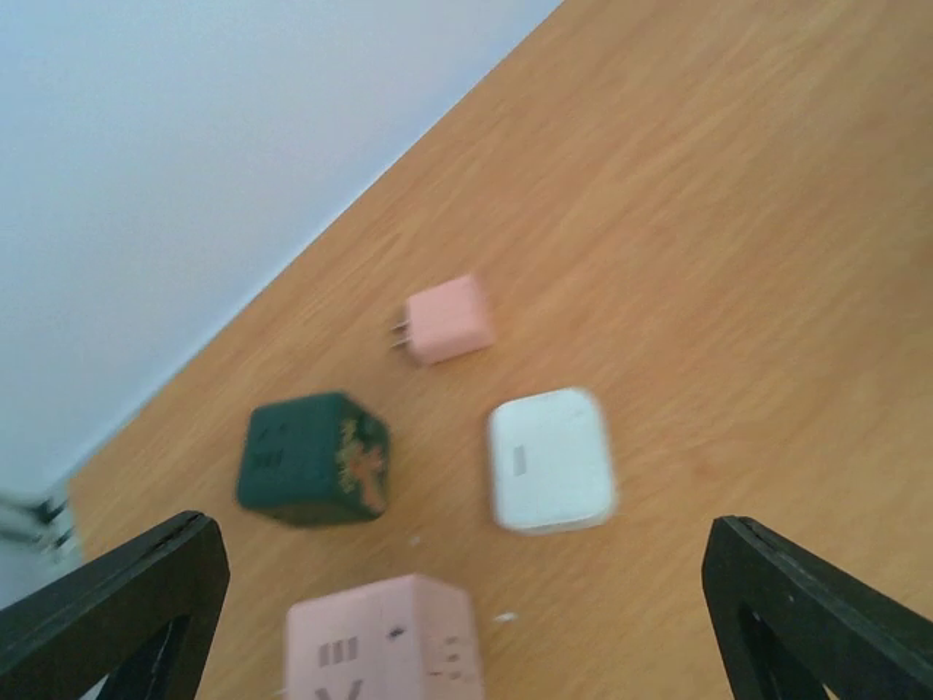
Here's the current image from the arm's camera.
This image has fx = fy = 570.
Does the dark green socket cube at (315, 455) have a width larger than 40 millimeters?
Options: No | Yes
Yes
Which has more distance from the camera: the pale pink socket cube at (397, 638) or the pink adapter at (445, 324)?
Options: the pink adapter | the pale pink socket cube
the pink adapter
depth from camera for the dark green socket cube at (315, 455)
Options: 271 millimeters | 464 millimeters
271 millimeters
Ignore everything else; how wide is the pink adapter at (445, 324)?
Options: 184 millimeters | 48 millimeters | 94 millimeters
48 millimeters
